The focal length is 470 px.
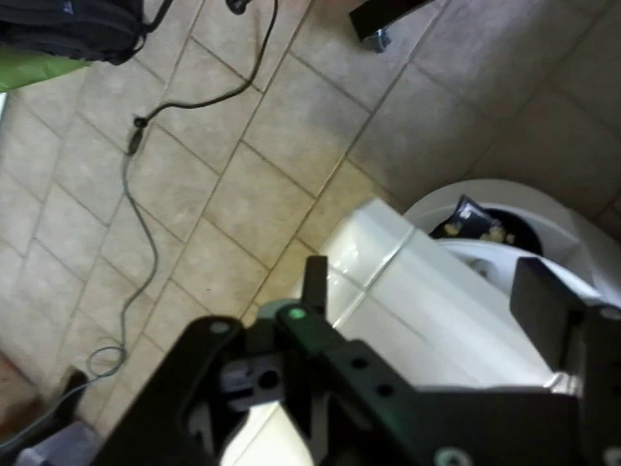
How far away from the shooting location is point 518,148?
1176 millimetres

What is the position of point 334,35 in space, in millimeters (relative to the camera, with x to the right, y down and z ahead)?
(66, -532, 1277)

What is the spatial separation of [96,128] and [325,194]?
906 mm

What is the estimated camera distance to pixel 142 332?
190.3 cm

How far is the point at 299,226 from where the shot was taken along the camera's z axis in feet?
4.868

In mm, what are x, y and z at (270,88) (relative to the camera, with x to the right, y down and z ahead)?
(-117, -425, 1402)

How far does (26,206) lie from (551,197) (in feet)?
6.403

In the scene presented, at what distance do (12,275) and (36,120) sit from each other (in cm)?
74.0

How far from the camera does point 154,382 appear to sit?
0.096m

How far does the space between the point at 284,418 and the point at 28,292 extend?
2059 mm

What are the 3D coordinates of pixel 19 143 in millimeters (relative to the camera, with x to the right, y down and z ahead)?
(-1137, -351, 1917)

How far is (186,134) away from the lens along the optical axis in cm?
157.5

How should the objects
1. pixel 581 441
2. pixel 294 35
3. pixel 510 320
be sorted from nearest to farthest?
pixel 581 441, pixel 510 320, pixel 294 35

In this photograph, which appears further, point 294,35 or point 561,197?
point 294,35

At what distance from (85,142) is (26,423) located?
1.317 meters

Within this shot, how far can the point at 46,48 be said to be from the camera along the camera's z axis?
1.422 m

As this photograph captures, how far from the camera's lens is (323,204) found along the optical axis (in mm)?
1431

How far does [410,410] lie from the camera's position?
3.12 inches

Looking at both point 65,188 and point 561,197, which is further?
point 65,188

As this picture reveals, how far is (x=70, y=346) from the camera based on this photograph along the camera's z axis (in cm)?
211.7

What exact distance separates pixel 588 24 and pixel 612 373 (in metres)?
1.220

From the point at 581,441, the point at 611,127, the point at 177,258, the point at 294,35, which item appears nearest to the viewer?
the point at 581,441

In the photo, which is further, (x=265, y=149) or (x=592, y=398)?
(x=265, y=149)
